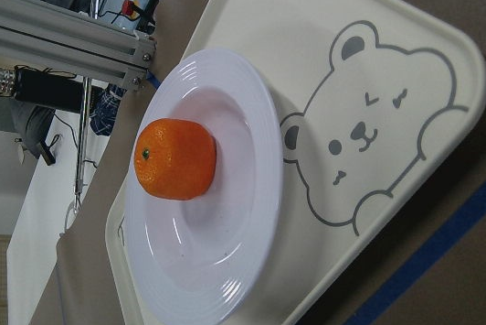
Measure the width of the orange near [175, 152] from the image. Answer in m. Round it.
I'd say 0.07m.
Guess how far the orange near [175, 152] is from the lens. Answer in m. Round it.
Roughly 0.33m from the viewpoint.
